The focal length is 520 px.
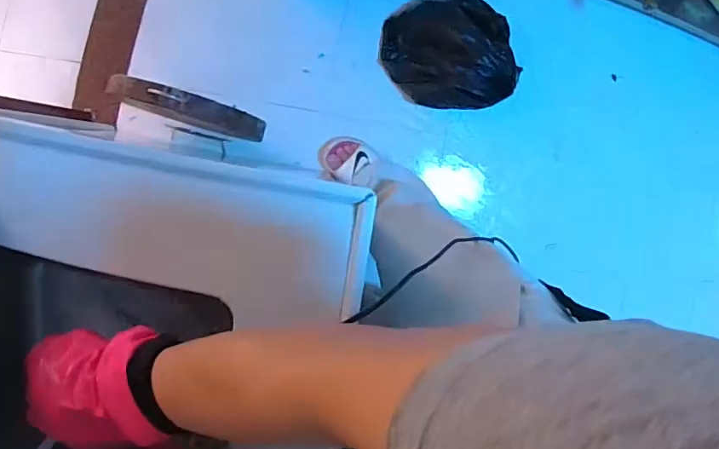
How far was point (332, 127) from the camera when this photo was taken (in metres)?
1.231

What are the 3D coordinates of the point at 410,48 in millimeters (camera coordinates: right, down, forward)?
(110, -398, 1139)

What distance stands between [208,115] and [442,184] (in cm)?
62.3

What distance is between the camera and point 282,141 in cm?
123.1

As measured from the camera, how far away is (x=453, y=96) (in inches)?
45.99

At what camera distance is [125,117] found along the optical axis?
118.5 centimetres

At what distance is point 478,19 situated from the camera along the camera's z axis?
1.060 meters

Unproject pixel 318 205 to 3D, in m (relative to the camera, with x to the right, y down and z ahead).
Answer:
(-0.035, -0.016, 0.445)

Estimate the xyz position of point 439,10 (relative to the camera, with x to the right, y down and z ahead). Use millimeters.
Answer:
(169, -482, 1099)

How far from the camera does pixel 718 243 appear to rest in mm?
1452

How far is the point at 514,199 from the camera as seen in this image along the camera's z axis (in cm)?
131.3

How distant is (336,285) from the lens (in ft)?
1.494

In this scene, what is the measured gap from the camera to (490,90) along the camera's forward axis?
112.3 cm
